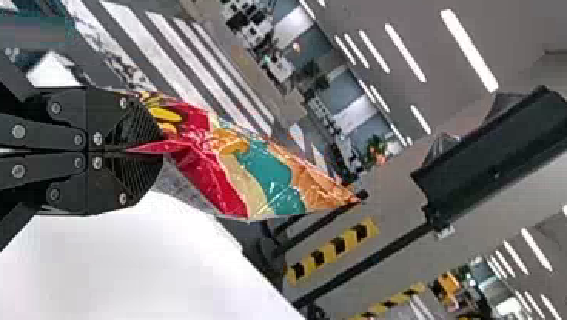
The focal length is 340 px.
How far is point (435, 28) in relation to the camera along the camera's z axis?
433.1cm

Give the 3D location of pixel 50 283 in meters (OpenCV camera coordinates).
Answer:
(-0.240, 0.128, 0.333)

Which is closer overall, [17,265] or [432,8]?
[17,265]

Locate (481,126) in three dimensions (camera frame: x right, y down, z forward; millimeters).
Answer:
(937, -158, 1616)

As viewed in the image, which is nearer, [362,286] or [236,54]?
[362,286]

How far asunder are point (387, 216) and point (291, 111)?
4596 millimetres

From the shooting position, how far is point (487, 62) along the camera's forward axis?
12.212ft

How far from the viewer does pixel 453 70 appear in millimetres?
4723

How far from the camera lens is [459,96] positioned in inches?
205.55

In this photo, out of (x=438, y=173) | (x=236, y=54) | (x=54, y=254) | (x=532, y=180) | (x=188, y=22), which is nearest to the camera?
(x=54, y=254)

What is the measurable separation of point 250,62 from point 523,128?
6243 millimetres

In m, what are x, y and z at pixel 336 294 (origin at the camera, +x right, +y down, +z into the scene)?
(0.411, 1.053, 2.653)

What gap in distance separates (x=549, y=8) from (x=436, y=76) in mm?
3132

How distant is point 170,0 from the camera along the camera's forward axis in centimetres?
514.7

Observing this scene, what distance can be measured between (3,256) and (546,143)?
189.4cm

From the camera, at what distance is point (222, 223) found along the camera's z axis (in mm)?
2324

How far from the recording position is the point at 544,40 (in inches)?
106.91

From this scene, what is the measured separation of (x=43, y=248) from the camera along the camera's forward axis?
349mm

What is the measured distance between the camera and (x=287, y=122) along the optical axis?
6743mm

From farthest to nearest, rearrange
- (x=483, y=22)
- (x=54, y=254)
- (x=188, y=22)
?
(x=188, y=22), (x=483, y=22), (x=54, y=254)

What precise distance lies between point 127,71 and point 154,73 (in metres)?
0.45

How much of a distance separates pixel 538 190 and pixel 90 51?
318.3cm

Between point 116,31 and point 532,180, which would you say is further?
point 116,31
